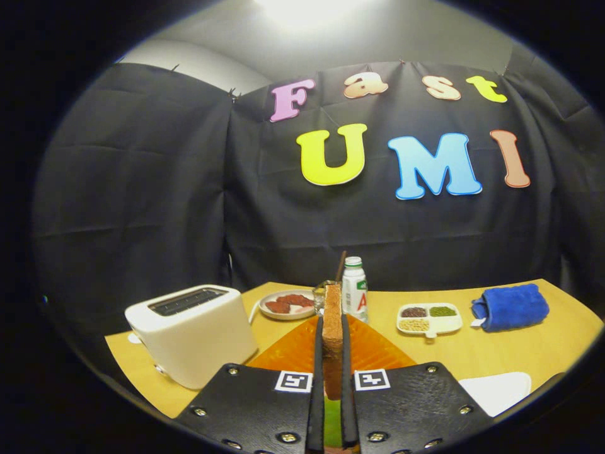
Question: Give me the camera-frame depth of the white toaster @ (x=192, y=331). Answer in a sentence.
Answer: It's 22.0 cm away.

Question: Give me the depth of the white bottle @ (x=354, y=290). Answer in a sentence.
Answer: It's 40.3 cm away.

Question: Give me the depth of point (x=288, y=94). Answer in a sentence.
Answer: It's 86.4 cm away.

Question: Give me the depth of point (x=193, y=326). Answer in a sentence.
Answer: It's 22.3 cm away.

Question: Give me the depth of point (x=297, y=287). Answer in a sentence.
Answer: It's 79.9 cm away.

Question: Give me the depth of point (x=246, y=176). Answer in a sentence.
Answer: It's 93.8 cm away.

